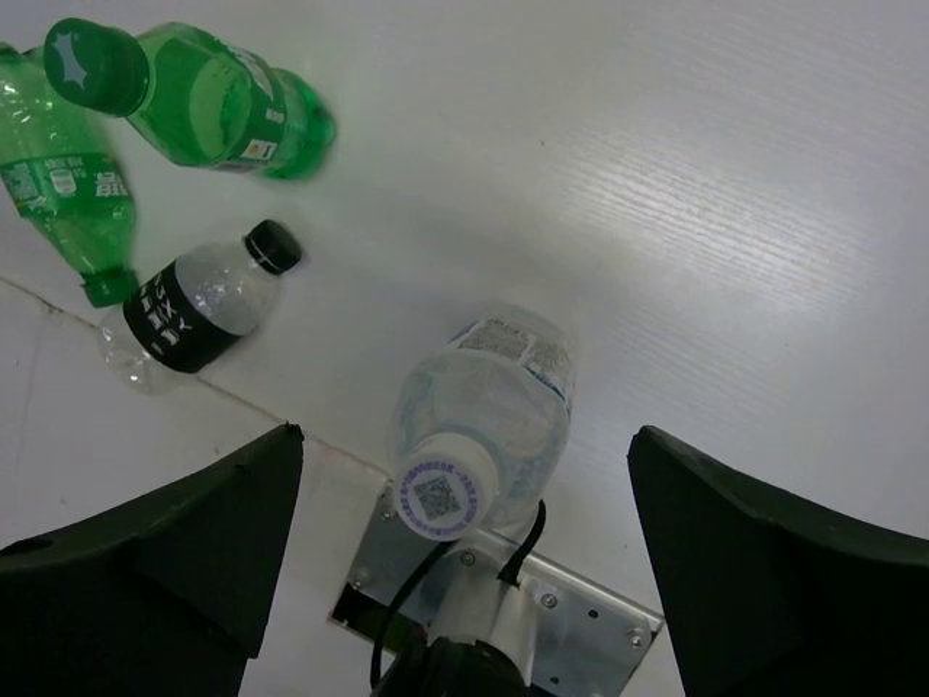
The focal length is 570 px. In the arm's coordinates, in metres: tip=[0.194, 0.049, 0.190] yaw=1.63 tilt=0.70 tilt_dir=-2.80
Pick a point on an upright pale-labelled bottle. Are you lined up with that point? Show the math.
Upright pale-labelled bottle: pixel (486, 414)
Where the gripper would land if lowered straight down: (500, 388)
Error right in the image: about -0.003 m
Error up in the image: about -0.007 m
Image right, in the arm's axes = (cos(yaw), sin(yaw)) = (cos(1.63), sin(1.63)) = (-0.059, 0.998)
Image up, in the arm's axes = (-sin(yaw), cos(yaw)) = (-0.998, -0.059)
Move = error right * image right + error up * image up = -0.003 * (-0.059, 0.998) + (-0.007) * (-0.998, -0.059) = (0.007, -0.003) m
Target = tip + move = (0.194, 0.049) + (0.007, -0.003) = (0.201, 0.046) m
Length of the move = sqrt(0.007^2 + (-0.003)^2) = 0.008 m
Lined up (within 0.02 m)? 0.008 < 0.02, so yes
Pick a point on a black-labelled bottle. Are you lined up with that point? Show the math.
Black-labelled bottle: pixel (196, 305)
Where the gripper would land if lowered straight down: (500, 388)
Error right in the image: about -0.195 m
Error up in the image: about 0.017 m
Image right, in the arm's axes = (cos(yaw), sin(yaw)) = (cos(1.63), sin(1.63)) = (-0.059, 0.998)
Image up, in the arm's axes = (-sin(yaw), cos(yaw)) = (-0.998, -0.059)
Move = error right * image right + error up * image up = -0.195 * (-0.059, 0.998) + 0.017 * (-0.998, -0.059) = (-0.005, -0.196) m
Target = tip + move = (0.194, 0.049) + (-0.005, -0.196) = (0.189, -0.147) m
Length of the move = sqrt((-0.005)^2 + (-0.196)^2) = 0.196 m
Lined up (within 0.02 m)? 0.196 >= 0.02, so no
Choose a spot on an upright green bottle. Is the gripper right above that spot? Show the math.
Upright green bottle: pixel (190, 95)
Where the gripper would land if lowered straight down: (500, 388)
Error right in the image: about -0.137 m
Error up in the image: about 0.112 m
Image right, in the arm's axes = (cos(yaw), sin(yaw)) = (cos(1.63), sin(1.63)) = (-0.059, 0.998)
Image up, in the arm's axes = (-sin(yaw), cos(yaw)) = (-0.998, -0.059)
Move = error right * image right + error up * image up = -0.137 * (-0.059, 0.998) + 0.112 * (-0.998, -0.059) = (-0.104, -0.143) m
Target = tip + move = (0.194, 0.049) + (-0.104, -0.143) = (0.090, -0.094) m
Length of the move = sqrt((-0.104)^2 + (-0.143)^2) = 0.177 m
Lined up (within 0.02 m)? 0.177 >= 0.02, so no
